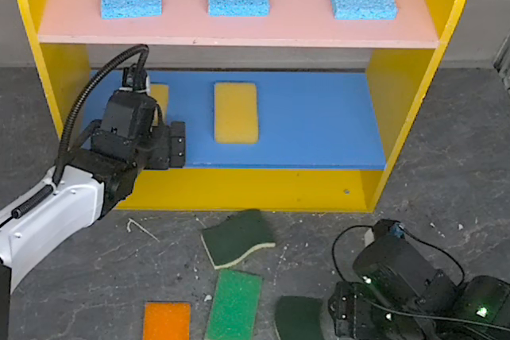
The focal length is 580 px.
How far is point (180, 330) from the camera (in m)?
0.864
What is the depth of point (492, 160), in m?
1.086
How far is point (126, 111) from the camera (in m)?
0.696
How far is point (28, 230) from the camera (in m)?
0.533
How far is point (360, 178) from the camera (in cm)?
104.5
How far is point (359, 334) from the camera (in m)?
0.691
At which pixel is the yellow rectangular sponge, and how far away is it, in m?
(236, 108), 0.949 m
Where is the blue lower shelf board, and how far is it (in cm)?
(306, 119), 94.7 cm
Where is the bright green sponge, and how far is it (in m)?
(231, 319), 0.871 m
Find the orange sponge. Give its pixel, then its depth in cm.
(165, 330), 86.2 cm
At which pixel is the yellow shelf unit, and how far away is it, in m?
(293, 81), 0.990 m
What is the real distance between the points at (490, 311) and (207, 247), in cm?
49.0
